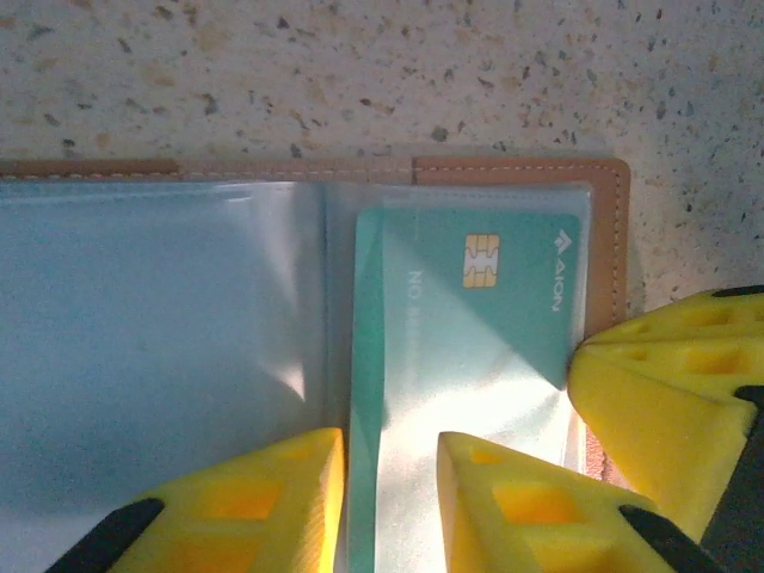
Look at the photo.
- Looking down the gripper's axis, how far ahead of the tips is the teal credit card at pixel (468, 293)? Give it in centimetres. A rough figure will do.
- 2 centimetres
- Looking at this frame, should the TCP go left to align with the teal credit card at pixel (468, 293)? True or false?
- False
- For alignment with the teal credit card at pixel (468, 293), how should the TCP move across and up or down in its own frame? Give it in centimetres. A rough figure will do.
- Right 2 centimetres; up 3 centimetres
